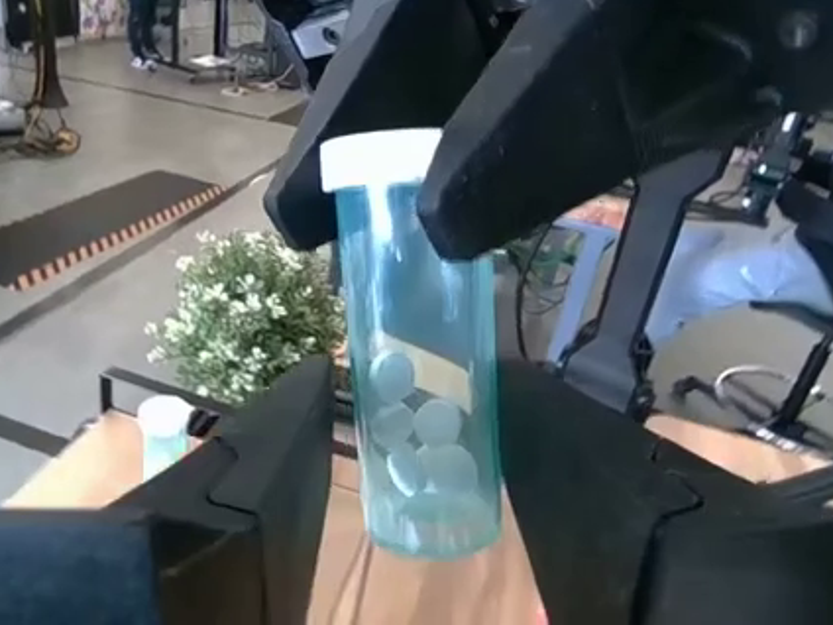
fingertips to the pale blue-green medicine bottle at <421, 390> (millimeters) = 10
